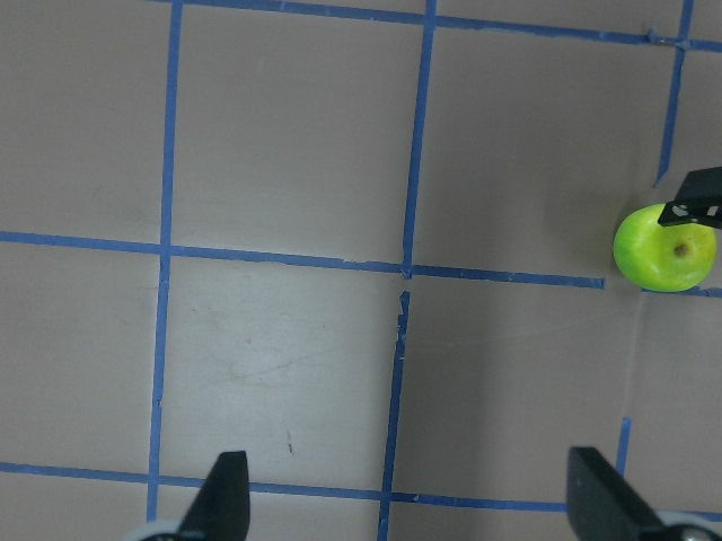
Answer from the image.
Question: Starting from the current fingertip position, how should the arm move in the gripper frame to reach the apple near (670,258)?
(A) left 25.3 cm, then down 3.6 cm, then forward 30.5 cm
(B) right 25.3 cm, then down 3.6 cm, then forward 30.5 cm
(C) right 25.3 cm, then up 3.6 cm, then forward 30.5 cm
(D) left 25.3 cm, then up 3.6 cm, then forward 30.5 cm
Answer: C

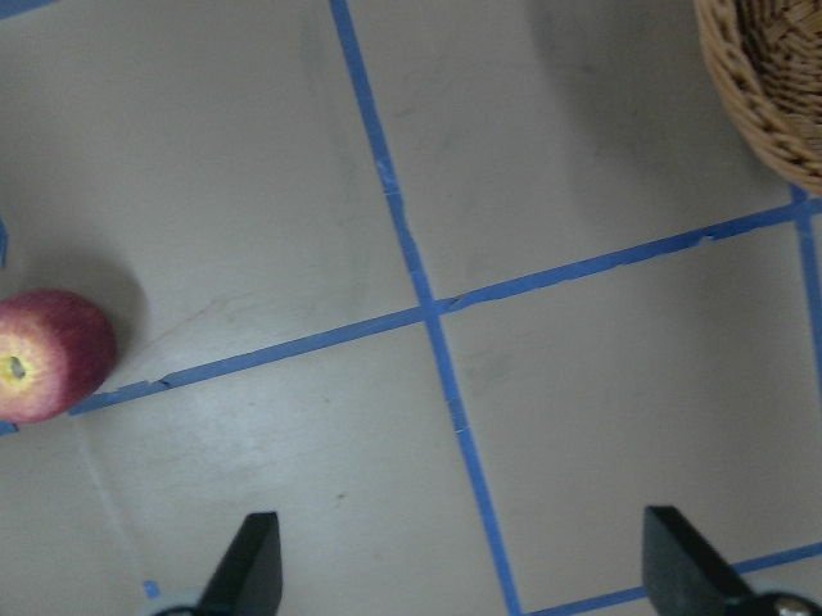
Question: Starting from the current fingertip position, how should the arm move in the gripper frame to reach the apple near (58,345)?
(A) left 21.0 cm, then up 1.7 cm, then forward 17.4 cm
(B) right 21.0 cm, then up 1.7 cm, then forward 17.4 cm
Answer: A

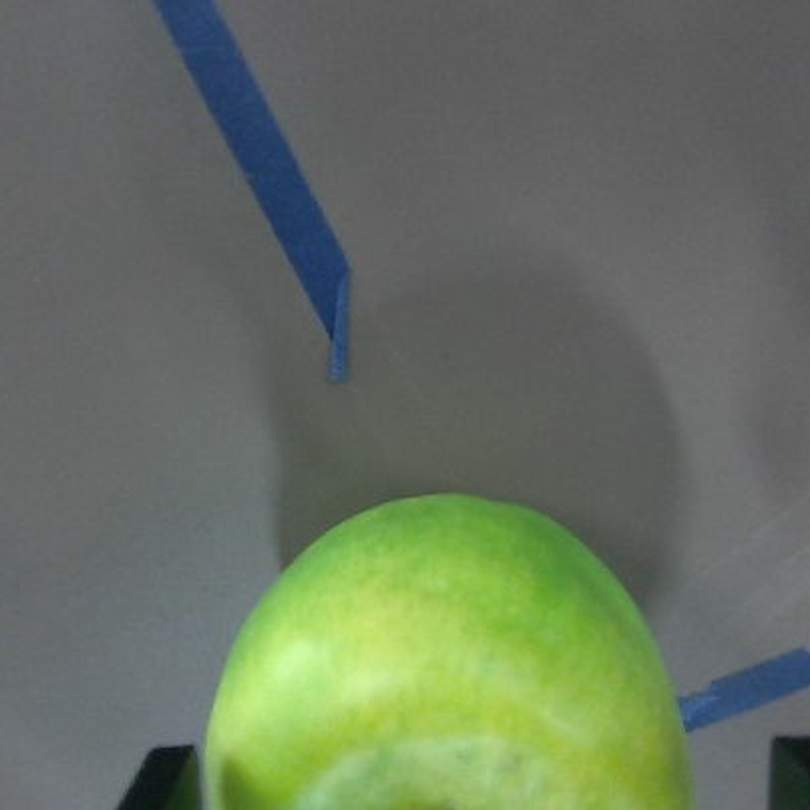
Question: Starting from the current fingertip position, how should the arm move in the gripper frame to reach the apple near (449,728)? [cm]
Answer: left 0.6 cm, then up 1.8 cm, then back 2.6 cm

